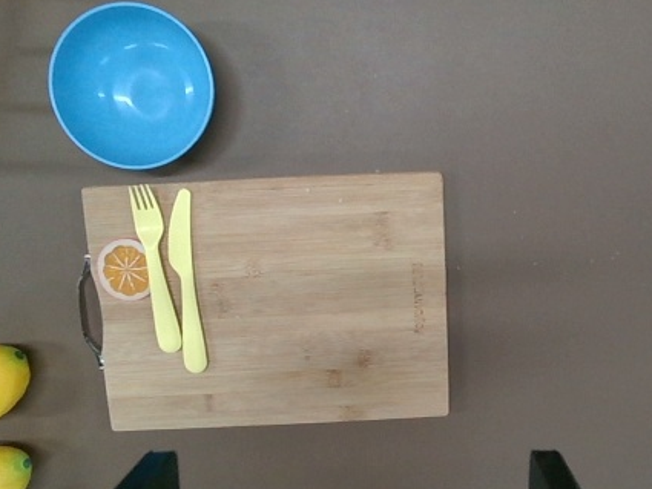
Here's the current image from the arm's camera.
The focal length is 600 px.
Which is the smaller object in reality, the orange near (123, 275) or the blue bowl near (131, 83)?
orange

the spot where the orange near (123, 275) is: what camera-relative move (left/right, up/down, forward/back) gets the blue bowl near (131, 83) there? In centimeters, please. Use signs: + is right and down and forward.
[-1.7, 17.1, 2.2]

